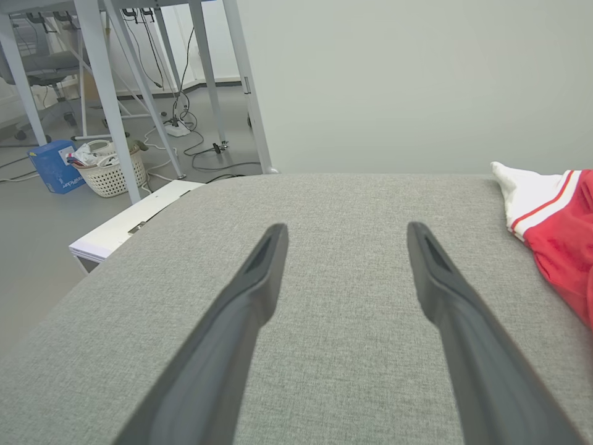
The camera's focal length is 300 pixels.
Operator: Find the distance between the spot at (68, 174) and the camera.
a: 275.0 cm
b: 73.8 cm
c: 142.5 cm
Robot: c: 142.5 cm
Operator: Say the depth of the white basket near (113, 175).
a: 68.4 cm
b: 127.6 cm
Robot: b: 127.6 cm
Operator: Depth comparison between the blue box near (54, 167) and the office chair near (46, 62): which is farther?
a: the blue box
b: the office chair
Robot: b: the office chair
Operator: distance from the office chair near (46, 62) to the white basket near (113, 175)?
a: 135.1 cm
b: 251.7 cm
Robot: a: 135.1 cm
